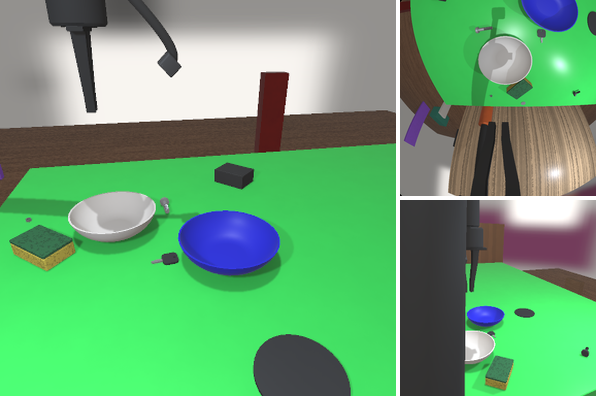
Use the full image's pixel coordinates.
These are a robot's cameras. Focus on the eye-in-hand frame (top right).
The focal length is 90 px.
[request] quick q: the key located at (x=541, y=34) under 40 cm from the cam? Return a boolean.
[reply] true
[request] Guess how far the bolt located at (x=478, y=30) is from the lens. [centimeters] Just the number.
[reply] 19.3
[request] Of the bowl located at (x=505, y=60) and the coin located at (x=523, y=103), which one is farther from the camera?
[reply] coin
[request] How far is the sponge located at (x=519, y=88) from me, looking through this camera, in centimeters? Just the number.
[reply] 31.9
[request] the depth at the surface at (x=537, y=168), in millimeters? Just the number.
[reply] 397
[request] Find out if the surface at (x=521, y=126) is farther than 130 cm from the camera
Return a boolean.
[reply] false
